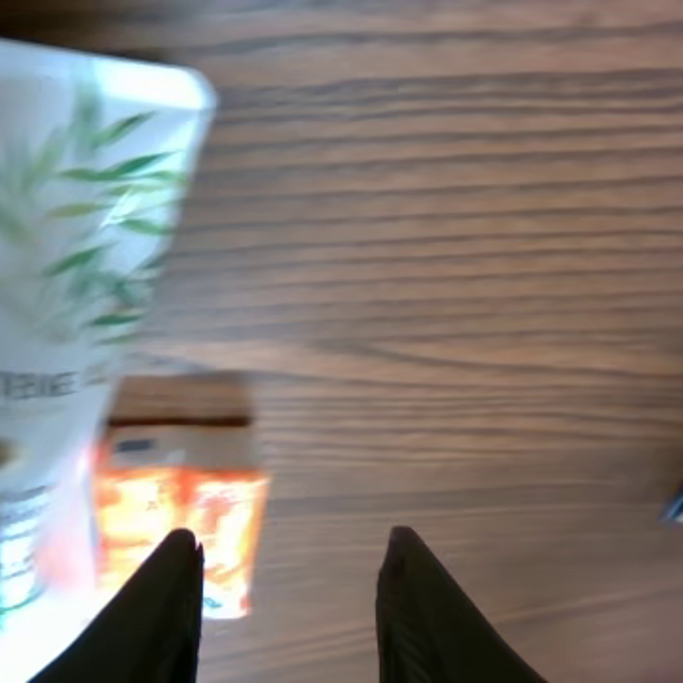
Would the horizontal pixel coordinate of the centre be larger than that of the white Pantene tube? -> yes
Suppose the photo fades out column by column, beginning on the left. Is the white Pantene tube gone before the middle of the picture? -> yes
